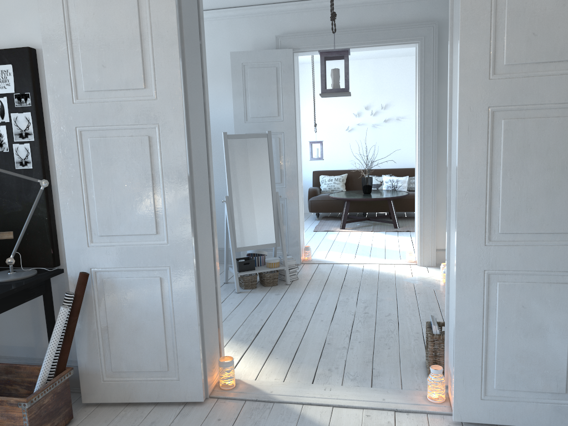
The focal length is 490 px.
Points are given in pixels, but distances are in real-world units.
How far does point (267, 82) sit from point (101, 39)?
3.03m

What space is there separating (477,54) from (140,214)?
1.73m

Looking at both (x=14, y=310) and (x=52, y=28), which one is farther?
(x=14, y=310)

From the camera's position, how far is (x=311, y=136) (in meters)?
9.33

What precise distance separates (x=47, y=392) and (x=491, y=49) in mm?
2517

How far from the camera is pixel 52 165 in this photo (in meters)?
2.66

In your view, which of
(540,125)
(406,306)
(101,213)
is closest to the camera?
(540,125)

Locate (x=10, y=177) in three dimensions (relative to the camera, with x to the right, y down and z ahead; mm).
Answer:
(-1480, -243, 2664)

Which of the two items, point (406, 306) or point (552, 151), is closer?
point (552, 151)

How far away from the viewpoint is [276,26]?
526cm

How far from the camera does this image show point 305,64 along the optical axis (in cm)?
913

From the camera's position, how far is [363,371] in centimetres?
295

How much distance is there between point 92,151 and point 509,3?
6.56 feet

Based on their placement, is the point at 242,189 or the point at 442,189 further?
the point at 442,189

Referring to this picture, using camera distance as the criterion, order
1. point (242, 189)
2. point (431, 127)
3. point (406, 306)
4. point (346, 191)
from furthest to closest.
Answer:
point (346, 191)
point (431, 127)
point (242, 189)
point (406, 306)

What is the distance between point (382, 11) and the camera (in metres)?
5.02

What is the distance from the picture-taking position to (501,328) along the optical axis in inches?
88.1

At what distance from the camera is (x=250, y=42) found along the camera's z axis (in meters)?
5.34

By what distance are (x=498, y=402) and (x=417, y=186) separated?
320cm

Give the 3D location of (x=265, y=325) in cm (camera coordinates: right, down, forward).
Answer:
(-14, 79, 377)

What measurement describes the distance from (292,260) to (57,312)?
2.50 metres

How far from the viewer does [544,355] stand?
2.22 meters

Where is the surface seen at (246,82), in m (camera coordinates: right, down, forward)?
(-0.41, -1.49, 5.26)
